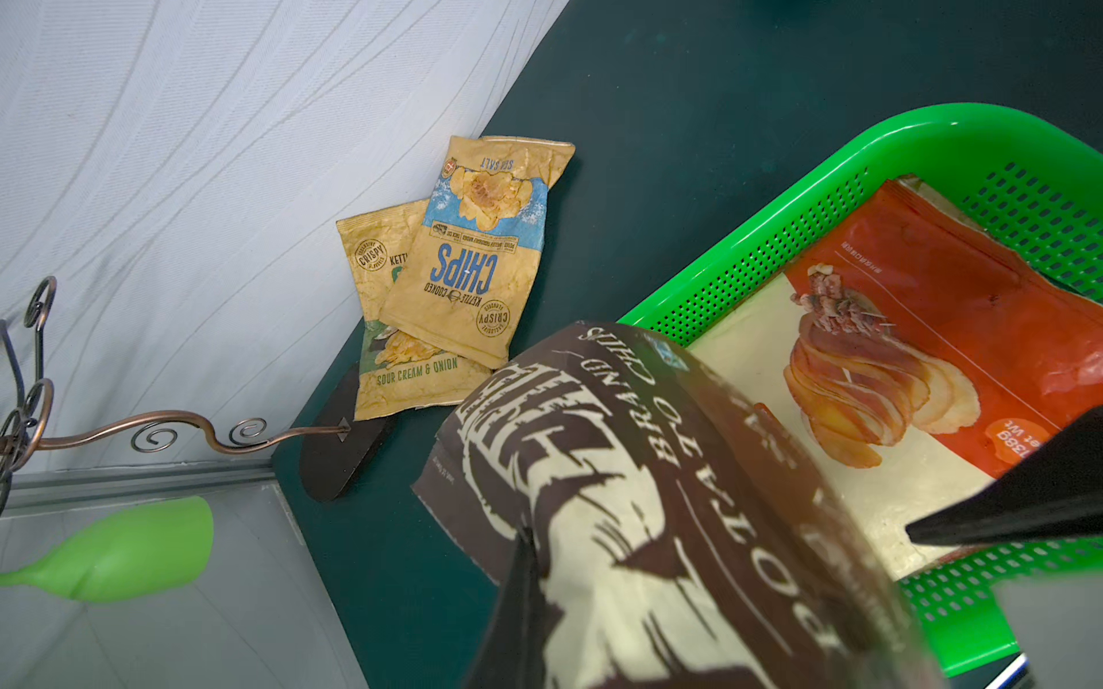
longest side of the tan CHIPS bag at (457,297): 266 mm
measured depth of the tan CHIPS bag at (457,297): 495 mm
